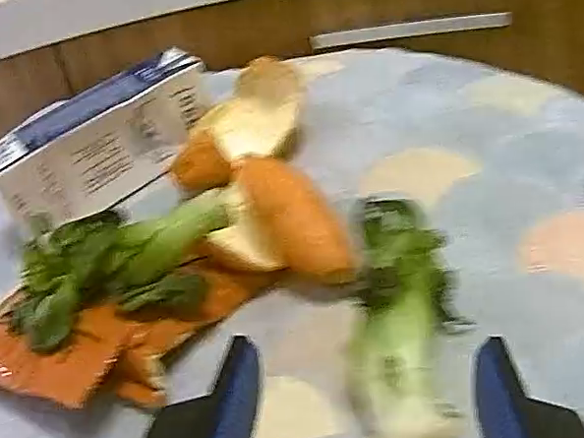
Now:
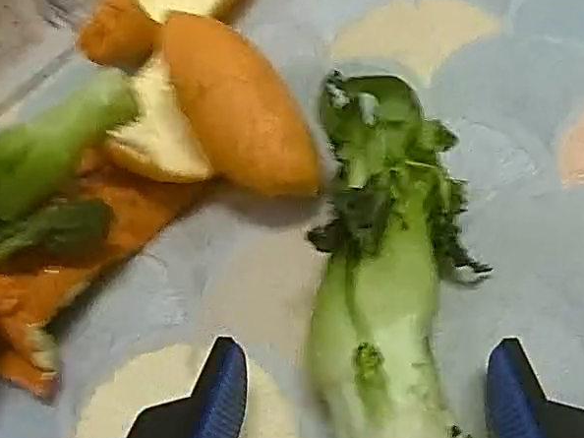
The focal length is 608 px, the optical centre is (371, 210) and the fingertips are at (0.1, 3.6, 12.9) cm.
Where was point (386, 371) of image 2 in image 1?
[400, 369]
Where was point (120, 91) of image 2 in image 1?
[216, 205]
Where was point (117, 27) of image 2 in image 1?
[200, 161]
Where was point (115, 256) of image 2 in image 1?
[209, 320]
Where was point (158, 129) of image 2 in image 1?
[243, 234]
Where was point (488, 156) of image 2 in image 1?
[469, 255]
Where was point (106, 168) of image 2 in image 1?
[205, 259]
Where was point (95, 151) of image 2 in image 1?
[199, 245]
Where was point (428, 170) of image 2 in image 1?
[430, 258]
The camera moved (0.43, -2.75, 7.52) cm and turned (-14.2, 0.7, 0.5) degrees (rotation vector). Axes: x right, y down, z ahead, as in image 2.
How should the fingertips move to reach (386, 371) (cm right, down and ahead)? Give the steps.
Match in image 1: (400, 369)
Lens distortion: small
With the camera's turn undone = (400, 369) rotated by (14.2, -0.7, -0.5) degrees = (392, 215)
Disparity in y = 215 - 371 = -156 px
Pixels from centre = 215 - 210 = 5 px
Depth = (focal length * move down - pixels from centre * move ahead) / disparity = (608 * (-2.75) - 5 * 7.52) / (-156) = (-1672 - 37.6) / (-156) = -1709.6 / (-156) = 11.0 cm
Right of the camera = (x - centre x) * depth / focal length = (386 - 371) * 11.0 / 608 = 0.3 cm
Down from the camera = (y - centre y) * depth / focal length = (371 - 210) * 11.0 / 608 = 2.9 cm
From the fingertips = (right, down, depth) - fingertips = (0.3, 2.9, 11.0) - (0.1, 3.6, 12.9) = (0.2, -0.7, -1.9) cm
If I closed now, would that point be between the fingertips? maybe
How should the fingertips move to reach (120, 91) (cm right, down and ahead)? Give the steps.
Match in image 1: (216, 205)
Lens distortion: too large to triangulate
Depth ~ 14.9 cm
Right of the camera ~ -6.7 cm
Down from the camera ~ -3.2 cm
From the fingertips = (right, down, depth) - fingertips = (-6.7, -3.2, 14.9) - (0.1, 3.6, 12.9) = (-6.8, -6.8, 2.0) cm
If I closed now, would that point be between the fingertips? no
